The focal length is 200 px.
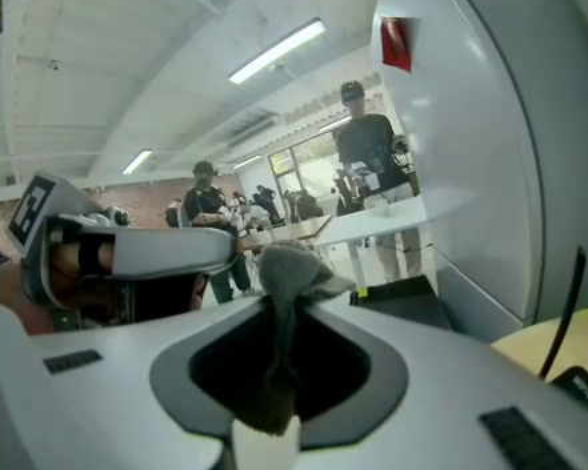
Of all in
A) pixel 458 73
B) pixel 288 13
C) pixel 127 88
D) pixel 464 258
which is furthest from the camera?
pixel 127 88

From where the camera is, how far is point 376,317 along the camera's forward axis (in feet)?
0.263

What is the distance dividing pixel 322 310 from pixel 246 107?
3.913 metres

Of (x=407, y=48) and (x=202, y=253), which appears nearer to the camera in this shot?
(x=202, y=253)

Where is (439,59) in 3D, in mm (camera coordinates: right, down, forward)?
(329, -367, 279)

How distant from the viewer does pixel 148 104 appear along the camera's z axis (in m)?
2.080

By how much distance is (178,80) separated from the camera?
1889 mm

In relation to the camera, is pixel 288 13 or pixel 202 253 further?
pixel 288 13

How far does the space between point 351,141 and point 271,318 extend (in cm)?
160.2

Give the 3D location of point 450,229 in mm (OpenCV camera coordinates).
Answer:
(523, 1, 586)

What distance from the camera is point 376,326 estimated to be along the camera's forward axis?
0.073m

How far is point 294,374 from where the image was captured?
10.8 centimetres

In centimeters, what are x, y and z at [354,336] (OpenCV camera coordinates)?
(2.2, 3.7, 7.1)

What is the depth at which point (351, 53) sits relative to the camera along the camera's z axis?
2311 millimetres

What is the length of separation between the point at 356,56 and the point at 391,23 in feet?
10.390

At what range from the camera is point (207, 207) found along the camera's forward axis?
2.109m

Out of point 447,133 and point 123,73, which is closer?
point 447,133

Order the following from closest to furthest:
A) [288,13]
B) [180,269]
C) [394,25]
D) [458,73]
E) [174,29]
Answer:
[180,269] → [458,73] → [394,25] → [174,29] → [288,13]

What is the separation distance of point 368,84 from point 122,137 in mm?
4737

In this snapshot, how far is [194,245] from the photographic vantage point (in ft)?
0.400

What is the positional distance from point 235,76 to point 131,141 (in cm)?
253.4

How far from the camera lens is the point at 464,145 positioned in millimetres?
355

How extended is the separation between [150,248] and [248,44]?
9.243 ft
